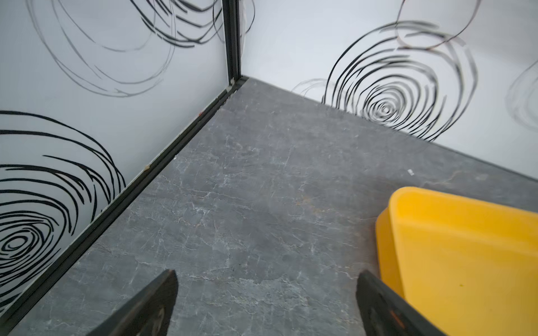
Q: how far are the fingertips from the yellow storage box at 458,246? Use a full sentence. Measured at the fingertips, my distance to the yellow storage box at 458,246 is 39.2 centimeters.
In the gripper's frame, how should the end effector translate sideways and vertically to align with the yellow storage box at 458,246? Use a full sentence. To line the gripper up with the yellow storage box at 458,246 in its own frame, it should move 31.9 centimeters right and 16.0 centimeters down.
